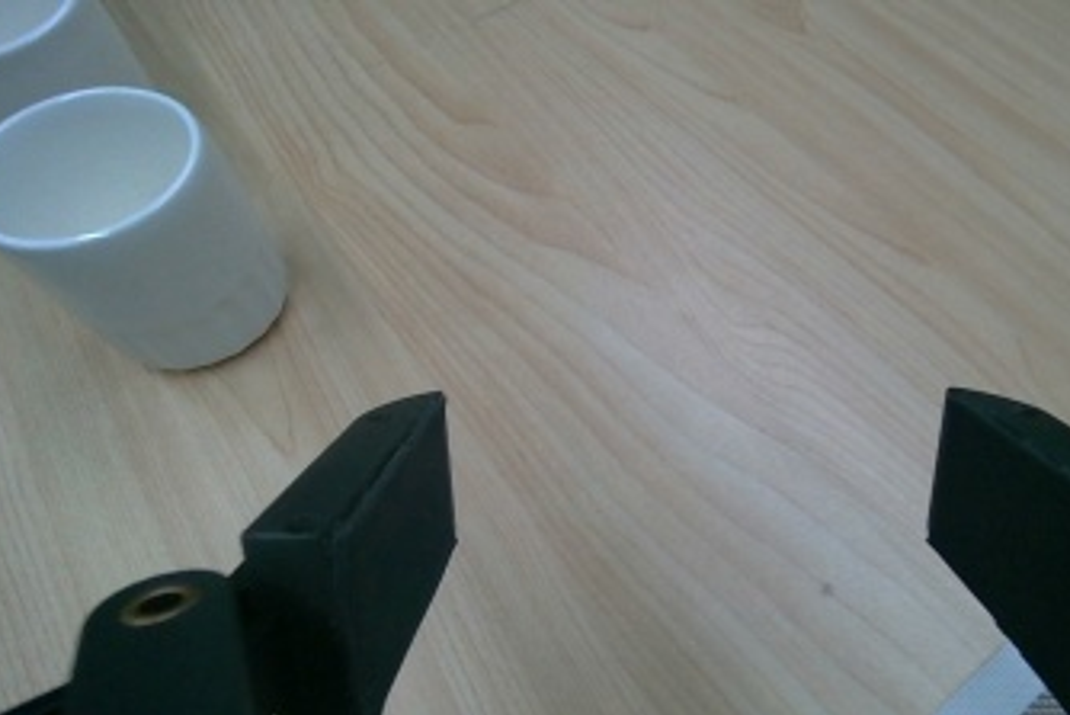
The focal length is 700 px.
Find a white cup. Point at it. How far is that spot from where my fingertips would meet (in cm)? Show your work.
Where the fingertips would meet: at (688, 425), depth ≈ 11.2 cm
White cup: at (97, 190), depth ≈ 21.6 cm
Ahead = object depth - fingertip depth = 21.6 - 11.2 = 10.4 cm
Right of the fingertips ≈ -17.6 cm
Down from the fingertips ≈ -6.7 cm
Total distance = sqrt(ahead^2 + right^2 + down^2) = sqrt(10.4^2 + (-17.6)^2 + (-6.7)^2) = 21.5 cm
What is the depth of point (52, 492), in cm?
21.3
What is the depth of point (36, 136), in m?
0.200
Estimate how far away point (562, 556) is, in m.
0.208
